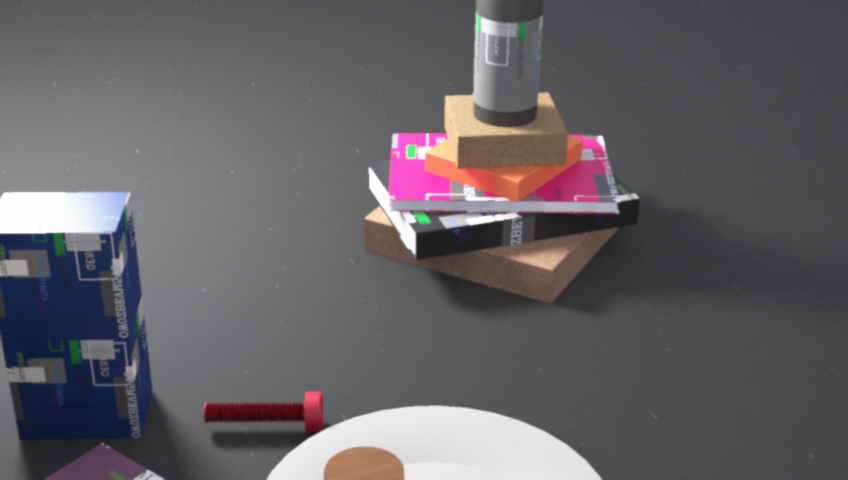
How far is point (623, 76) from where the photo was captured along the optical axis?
1.623 metres

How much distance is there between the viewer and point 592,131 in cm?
147.8

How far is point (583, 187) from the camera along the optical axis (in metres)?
1.188

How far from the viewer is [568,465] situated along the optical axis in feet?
3.075

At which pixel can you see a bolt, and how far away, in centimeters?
(270, 412), 98.0 centimeters

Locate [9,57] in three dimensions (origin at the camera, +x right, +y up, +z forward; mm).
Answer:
(-528, 233, 1661)

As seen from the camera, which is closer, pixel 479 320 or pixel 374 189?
pixel 479 320

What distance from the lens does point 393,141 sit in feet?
4.172

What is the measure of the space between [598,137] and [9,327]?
0.609 m

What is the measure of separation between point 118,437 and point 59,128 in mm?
592

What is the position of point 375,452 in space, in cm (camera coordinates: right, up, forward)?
(-1.8, -8.0, 49.3)

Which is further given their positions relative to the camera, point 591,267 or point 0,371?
point 591,267

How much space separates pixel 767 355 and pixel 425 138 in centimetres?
39.5

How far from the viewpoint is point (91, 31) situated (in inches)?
68.75

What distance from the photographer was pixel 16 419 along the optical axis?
0.969 metres

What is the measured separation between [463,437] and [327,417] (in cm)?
11.1

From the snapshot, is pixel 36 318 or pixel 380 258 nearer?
pixel 36 318

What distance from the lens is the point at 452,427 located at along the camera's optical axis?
38.48 inches
